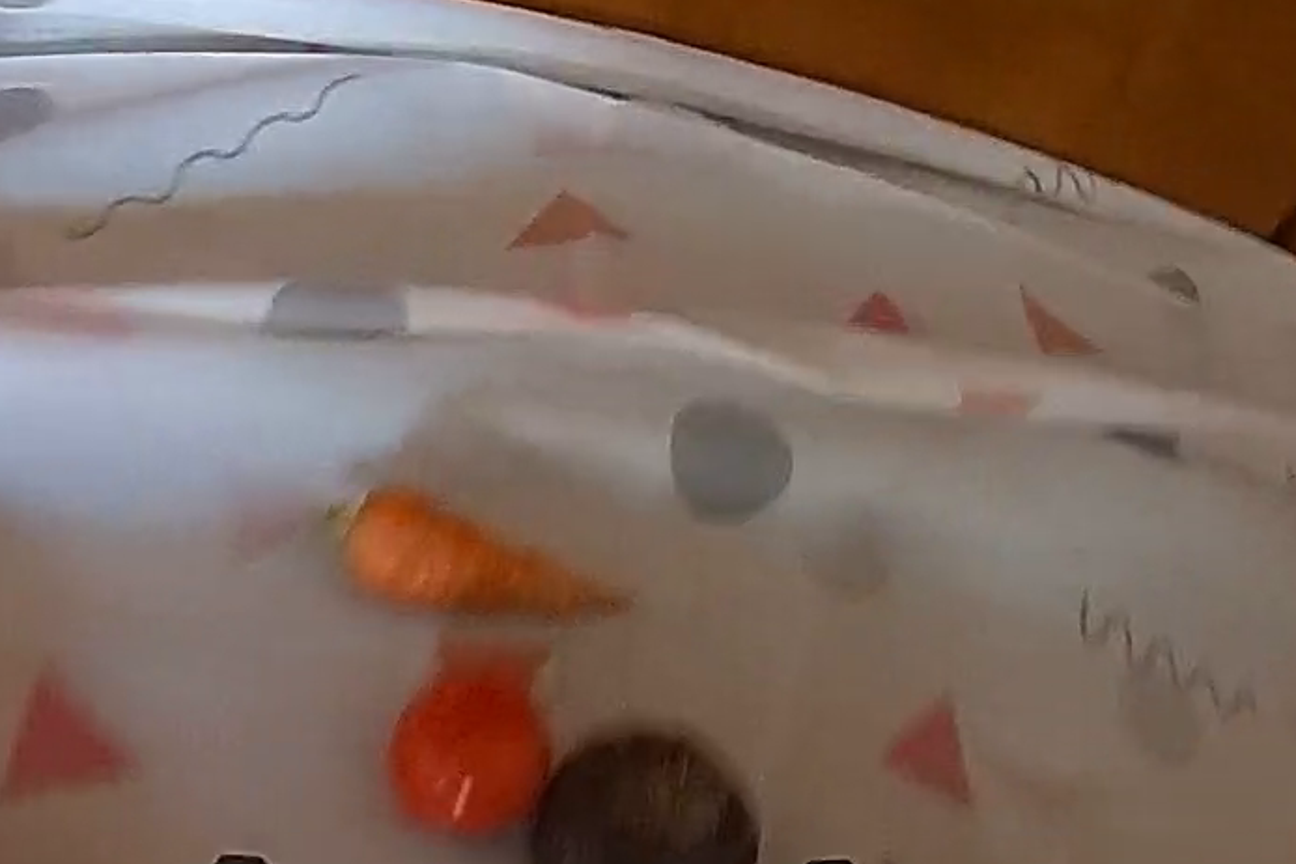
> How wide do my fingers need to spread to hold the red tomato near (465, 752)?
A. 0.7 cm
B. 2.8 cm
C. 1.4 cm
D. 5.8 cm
B
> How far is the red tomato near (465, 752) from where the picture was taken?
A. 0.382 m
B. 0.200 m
B
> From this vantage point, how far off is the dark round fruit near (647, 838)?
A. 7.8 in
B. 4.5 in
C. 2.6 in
A
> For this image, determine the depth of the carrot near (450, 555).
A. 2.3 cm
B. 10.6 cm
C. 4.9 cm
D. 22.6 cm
D
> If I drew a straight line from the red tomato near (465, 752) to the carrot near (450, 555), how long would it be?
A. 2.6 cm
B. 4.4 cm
B
